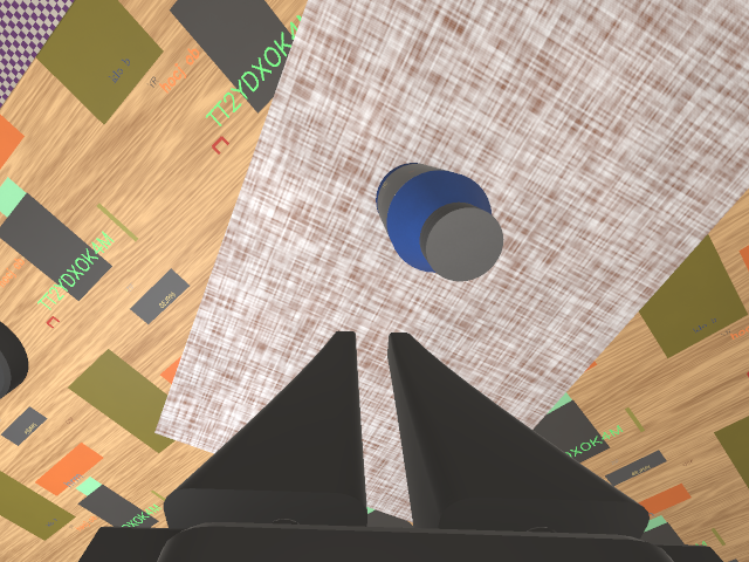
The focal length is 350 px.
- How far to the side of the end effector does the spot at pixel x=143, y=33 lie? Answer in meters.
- 0.137 meters left
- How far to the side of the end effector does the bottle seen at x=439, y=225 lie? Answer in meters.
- 0.027 meters right
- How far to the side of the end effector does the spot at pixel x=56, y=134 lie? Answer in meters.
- 0.210 meters left
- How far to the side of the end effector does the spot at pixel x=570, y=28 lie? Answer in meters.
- 0.127 meters right
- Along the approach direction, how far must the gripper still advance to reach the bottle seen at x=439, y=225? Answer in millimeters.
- Around 33 millimeters
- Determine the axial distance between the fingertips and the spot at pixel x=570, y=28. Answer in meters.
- Around 0.158 meters
